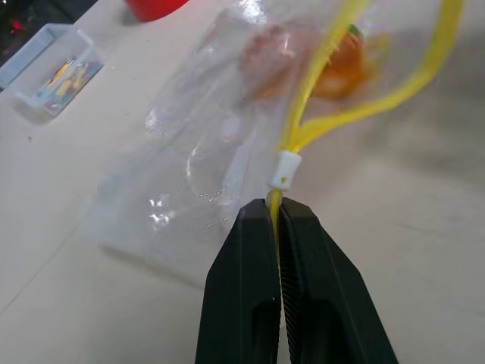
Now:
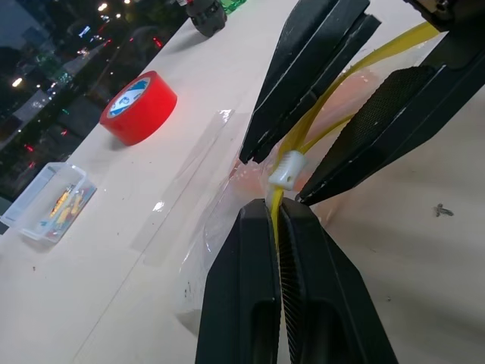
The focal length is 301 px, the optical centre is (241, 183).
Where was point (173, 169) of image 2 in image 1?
[197, 53]
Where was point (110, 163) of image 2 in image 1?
[119, 39]
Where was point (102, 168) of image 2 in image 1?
[110, 44]
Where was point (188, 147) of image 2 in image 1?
[218, 31]
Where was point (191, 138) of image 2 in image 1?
[222, 21]
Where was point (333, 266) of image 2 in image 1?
on the gripper
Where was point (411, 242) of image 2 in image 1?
out of view
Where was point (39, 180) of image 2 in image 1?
[36, 43]
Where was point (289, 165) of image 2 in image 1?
moved
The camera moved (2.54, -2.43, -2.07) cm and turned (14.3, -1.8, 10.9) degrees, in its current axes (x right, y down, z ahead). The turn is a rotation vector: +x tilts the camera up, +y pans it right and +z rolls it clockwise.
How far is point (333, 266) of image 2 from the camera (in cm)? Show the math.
Same point in image 1: it moves with the camera, so can't triangulate
Depth ≈ 6.4 cm
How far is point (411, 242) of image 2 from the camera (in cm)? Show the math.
Same point in image 1: out of view, so can't triangulate
Depth ≈ 13.8 cm
